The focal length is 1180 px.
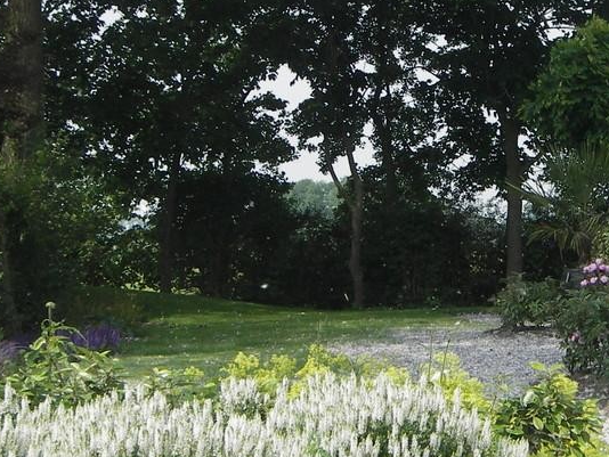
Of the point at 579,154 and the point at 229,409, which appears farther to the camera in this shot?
the point at 579,154

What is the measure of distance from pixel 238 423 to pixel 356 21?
2122 centimetres

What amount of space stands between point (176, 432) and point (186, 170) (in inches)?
833

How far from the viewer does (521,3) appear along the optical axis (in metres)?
23.6

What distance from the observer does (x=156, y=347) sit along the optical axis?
572 inches

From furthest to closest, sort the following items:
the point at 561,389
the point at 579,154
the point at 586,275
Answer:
the point at 579,154
the point at 586,275
the point at 561,389

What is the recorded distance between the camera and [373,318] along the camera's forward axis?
59.8 ft

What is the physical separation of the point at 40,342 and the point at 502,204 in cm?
1852

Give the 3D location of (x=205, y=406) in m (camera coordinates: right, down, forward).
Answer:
(-0.41, 0.74, 4.93)

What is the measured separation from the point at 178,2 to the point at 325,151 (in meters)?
4.42

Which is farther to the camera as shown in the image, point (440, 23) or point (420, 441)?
point (440, 23)

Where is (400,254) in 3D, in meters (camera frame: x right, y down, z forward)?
(1.93, 0.53, 23.53)

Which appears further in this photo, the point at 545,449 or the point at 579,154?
the point at 579,154

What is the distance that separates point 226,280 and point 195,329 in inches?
328

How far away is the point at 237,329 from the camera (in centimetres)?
1662

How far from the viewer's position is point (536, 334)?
14.0 m

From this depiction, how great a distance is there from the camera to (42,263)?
15.7 metres

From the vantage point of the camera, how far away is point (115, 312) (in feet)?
58.2

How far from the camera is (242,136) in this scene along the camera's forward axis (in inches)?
987

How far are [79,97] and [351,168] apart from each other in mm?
5899

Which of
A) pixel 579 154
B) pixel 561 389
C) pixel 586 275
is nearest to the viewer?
pixel 561 389

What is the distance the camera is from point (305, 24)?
989 inches

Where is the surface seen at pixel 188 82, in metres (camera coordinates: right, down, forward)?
(-2.43, -3.07, 25.09)
